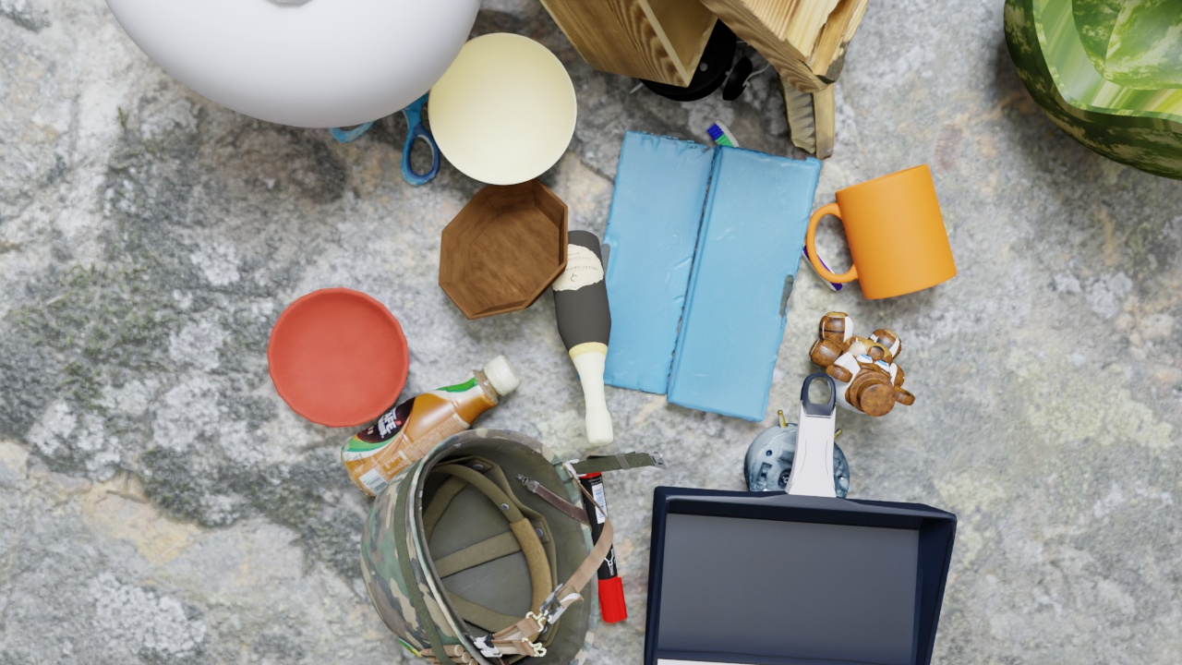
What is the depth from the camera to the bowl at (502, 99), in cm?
70.9
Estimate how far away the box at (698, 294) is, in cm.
74.1
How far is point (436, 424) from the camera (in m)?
0.71
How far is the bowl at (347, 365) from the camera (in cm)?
74.7
